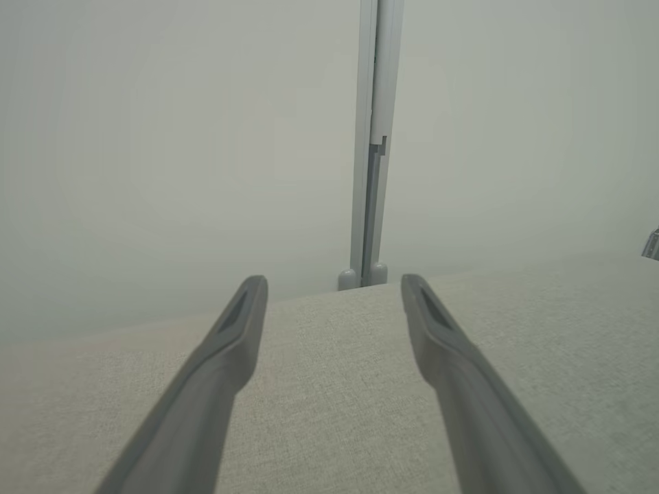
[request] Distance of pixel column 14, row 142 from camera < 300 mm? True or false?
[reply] false
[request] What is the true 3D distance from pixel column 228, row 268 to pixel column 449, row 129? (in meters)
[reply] 0.495 m
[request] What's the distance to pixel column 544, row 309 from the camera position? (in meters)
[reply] 0.347 m
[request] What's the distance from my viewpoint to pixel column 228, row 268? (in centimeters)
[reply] 61.2 cm
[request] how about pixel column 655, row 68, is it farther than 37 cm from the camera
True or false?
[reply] true
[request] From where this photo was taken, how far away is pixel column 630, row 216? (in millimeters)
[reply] 911 mm
